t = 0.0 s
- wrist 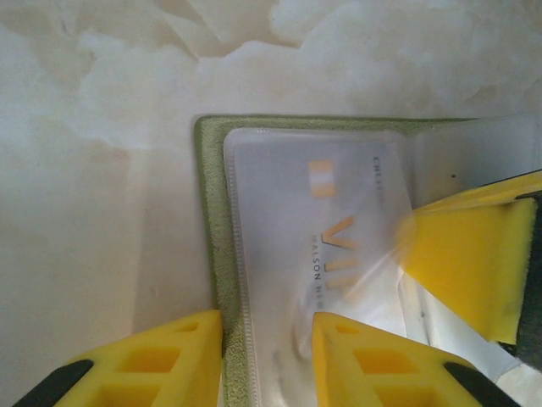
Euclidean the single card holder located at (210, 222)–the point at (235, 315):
3 cm.
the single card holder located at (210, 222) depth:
9 cm.
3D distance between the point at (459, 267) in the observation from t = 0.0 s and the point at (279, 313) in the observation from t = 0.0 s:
5 cm.
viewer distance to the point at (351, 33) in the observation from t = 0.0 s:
12 cm.
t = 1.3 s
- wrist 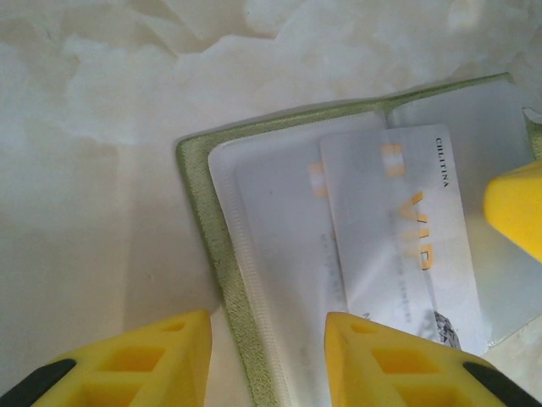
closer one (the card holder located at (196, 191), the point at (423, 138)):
The card holder located at (196, 191).
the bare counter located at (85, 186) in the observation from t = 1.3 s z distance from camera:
9 cm.
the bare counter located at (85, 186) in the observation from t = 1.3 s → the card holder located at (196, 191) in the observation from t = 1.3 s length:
3 cm.
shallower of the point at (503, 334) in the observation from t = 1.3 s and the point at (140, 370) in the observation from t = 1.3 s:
The point at (140, 370) in the observation from t = 1.3 s.
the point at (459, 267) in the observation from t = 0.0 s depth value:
8 cm.
